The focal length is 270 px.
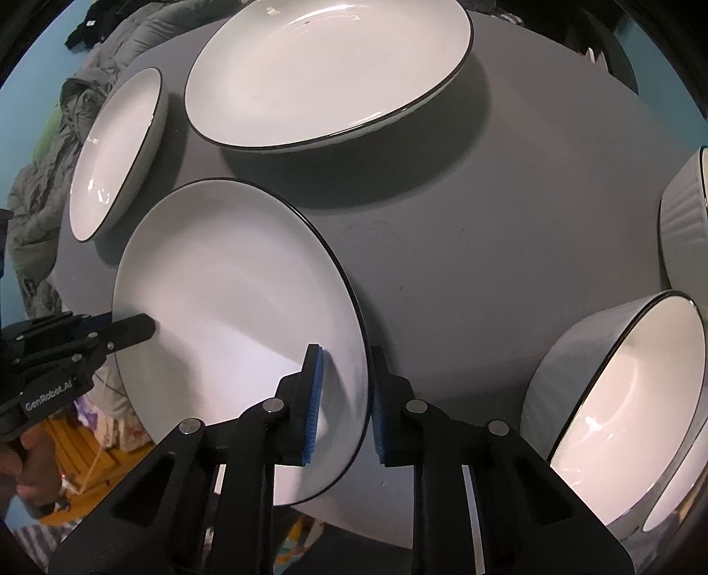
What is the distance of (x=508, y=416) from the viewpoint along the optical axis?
116 millimetres

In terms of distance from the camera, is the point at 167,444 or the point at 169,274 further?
the point at 169,274

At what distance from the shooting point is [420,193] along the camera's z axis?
0.13 m

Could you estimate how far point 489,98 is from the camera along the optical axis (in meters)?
0.12

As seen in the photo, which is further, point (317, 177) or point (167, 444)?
point (317, 177)

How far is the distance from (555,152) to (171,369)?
10.53 inches

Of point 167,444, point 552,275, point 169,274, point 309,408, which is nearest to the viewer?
point 167,444

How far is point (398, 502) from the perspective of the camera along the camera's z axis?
12.7 centimetres

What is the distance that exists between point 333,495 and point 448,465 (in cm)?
12.9

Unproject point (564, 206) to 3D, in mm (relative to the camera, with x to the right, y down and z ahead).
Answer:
(122, -44, 108)

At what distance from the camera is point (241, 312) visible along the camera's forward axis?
134 mm

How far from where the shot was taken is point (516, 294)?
0.12 meters

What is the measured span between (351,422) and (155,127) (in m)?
0.22

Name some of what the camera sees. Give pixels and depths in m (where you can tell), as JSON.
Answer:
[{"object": "grey table", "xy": [486, 265], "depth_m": 0.120}, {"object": "large plate", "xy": [327, 70], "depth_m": 0.120}, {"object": "smaller deep plate", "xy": [115, 150]}, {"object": "grey jacket", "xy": [88, 88]}]

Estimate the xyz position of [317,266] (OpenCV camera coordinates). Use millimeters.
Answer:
(-11, -8, 111)

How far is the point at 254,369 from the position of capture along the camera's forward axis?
134mm

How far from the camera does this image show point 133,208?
17.1cm

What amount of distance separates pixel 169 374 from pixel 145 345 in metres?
0.02
